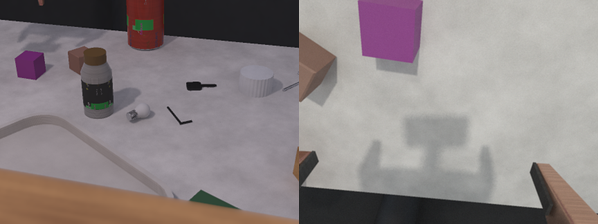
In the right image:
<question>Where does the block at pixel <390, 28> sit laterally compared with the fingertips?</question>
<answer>Left by 2.7 cm.</answer>
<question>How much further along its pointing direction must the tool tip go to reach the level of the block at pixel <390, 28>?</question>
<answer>7.2 cm.</answer>
